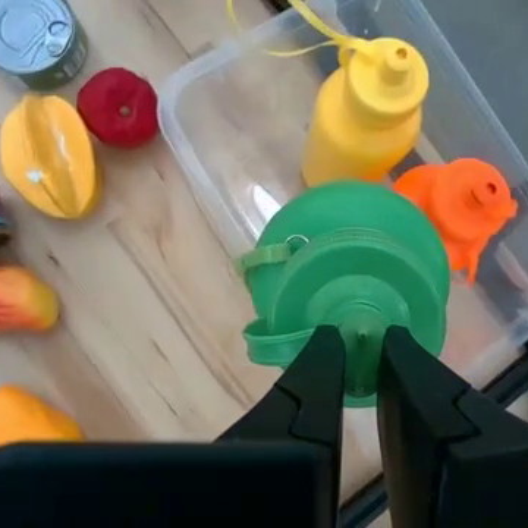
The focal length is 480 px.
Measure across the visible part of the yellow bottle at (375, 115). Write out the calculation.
Real span: about 6.9 cm
Opposite edges: (316, 104), (419, 124)
Apparent span = sqrt((419 - 316)^2 + (124 - 104)^2) = 105 px
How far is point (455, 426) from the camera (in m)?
0.06
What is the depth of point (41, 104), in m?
0.38
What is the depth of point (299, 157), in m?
0.45
